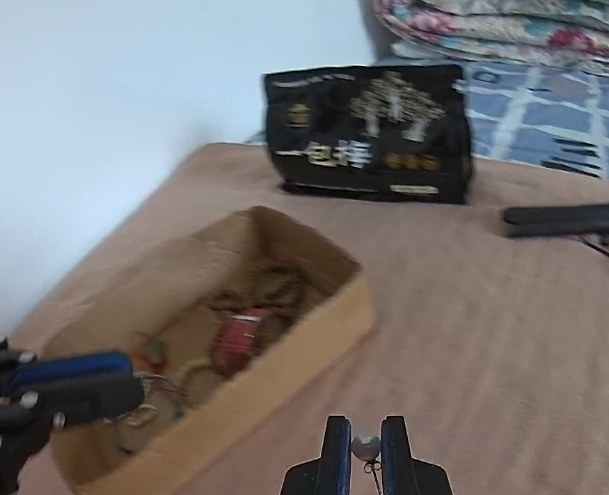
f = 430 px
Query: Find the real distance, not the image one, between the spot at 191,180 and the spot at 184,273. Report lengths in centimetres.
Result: 29.1
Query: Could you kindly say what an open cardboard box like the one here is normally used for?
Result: Holding or storing items
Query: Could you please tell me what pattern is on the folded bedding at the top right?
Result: A floral pattern
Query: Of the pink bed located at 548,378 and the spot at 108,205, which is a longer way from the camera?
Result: spot at 108,205
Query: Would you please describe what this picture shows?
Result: An open cardboard box holding small items sits on a pinkish-brown cloth surface near a black printed bag, with dark gripper parts in the foreground and folded bedding behind.
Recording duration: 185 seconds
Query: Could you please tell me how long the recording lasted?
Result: 185 seconds
